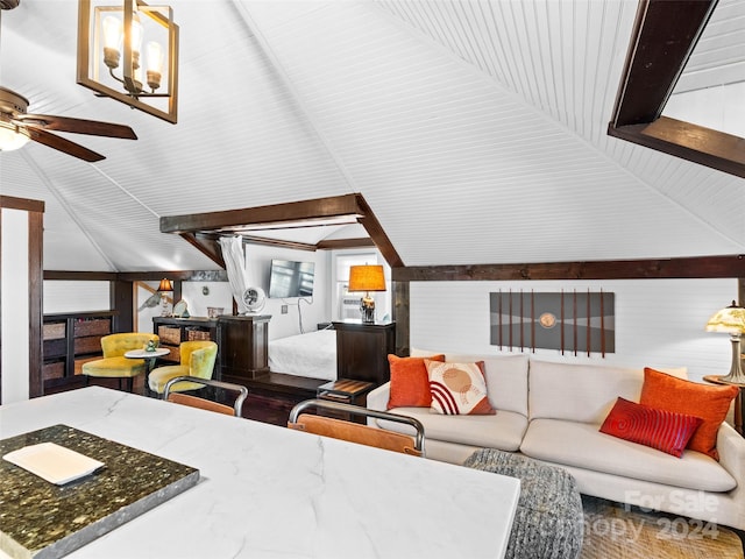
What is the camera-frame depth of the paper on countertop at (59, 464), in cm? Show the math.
Edges: (2, 457), (104, 466)
Real span across the line of sight ≈ 25.3 cm
Apparent span = √((104 - 2)² + (466 - 457)²) = 102 px
Focal length ≈ 390 px
Depth = focal length × real span / apparent span = 390 × 25.3 / 102 = 96.7 cm
